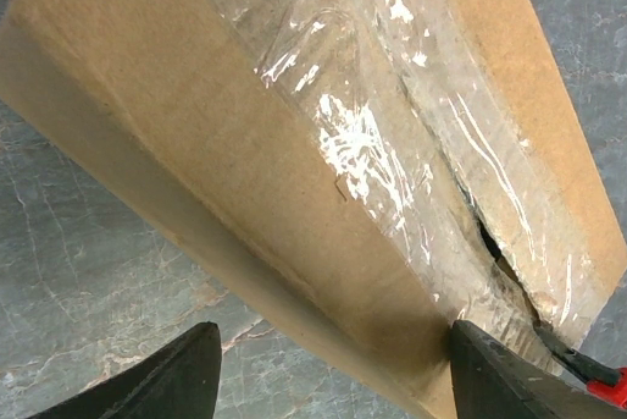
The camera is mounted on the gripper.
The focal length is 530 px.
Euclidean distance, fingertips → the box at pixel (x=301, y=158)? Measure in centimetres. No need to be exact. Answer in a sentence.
Measured at the fingertips, my distance to the box at pixel (x=301, y=158) is 6 cm.
